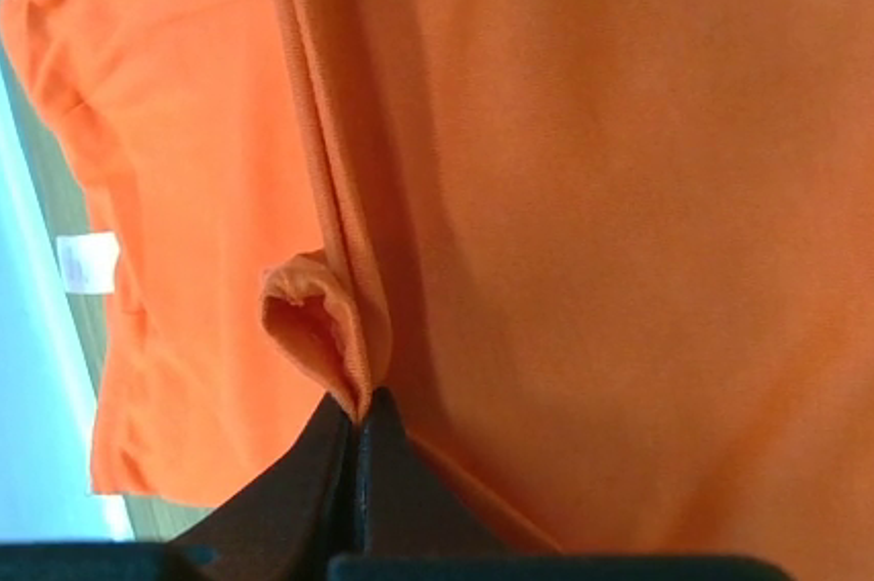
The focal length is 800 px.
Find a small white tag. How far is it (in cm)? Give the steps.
Location: (86, 258)
Edge pixels: (86, 234), (91, 293)
Span in the image = √((91 − 86)² + (293 − 234)²) = 59 px
Actual span ≈ 2.5 cm
Distance from the camera = focal length × actual span ÷ span in the image = 800 × 2.5 ÷ 59 = 33.9 cm
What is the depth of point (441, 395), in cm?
15.1
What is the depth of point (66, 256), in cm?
35.1
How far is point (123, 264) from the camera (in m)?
0.321
